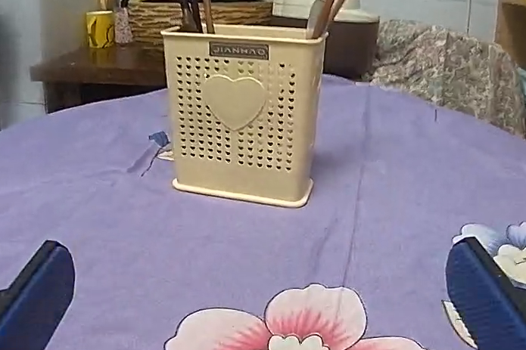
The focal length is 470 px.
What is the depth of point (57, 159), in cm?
49.4
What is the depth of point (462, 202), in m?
0.42
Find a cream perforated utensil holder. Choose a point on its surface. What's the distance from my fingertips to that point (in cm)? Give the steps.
Where the fingertips would meet: pixel (263, 239), depth ≈ 12.9 cm
Cream perforated utensil holder: pixel (244, 84), depth ≈ 39.4 cm
Forward = object depth − fingertip depth = 39.4 − 12.9 = 26.5 cm
Right of the fingertips ≈ -1.4 cm
Down from the fingertips ≈ -5.9 cm
Distance = √(forward² + right² + down²) = √(26.5² + (-1.4)² + (-5.9)²) = 27.2 cm
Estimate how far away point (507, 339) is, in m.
0.08
